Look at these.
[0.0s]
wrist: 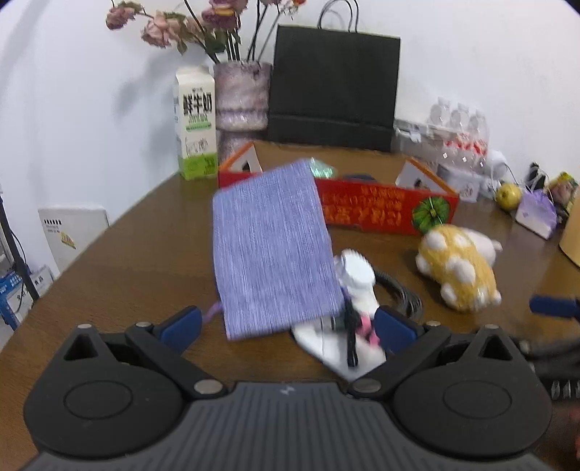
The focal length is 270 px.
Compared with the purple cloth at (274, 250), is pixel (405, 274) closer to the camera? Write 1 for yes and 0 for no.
0
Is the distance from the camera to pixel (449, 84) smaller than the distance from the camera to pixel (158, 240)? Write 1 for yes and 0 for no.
0
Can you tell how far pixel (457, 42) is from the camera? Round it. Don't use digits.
forty-four centimetres
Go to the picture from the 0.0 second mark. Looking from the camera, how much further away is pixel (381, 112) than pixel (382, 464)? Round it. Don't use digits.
forty-three centimetres
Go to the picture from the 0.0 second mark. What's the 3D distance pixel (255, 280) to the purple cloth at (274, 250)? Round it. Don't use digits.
three centimetres
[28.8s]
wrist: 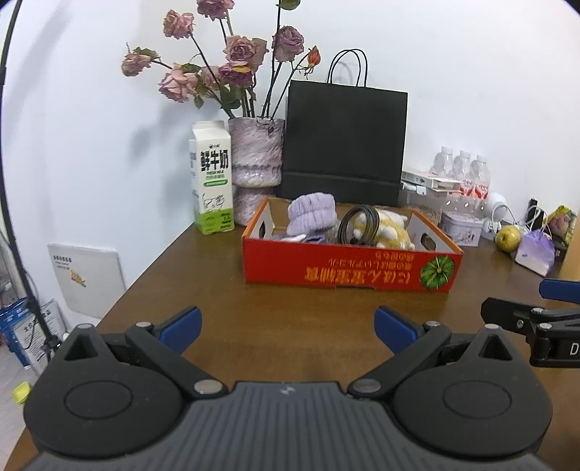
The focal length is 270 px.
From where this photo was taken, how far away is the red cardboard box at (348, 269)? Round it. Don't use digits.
thirty-six centimetres
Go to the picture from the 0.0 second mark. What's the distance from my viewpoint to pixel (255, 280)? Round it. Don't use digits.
twenty centimetres
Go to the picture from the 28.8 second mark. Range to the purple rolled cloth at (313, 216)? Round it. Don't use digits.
forty centimetres
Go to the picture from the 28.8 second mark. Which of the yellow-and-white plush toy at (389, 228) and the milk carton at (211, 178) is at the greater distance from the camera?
the milk carton
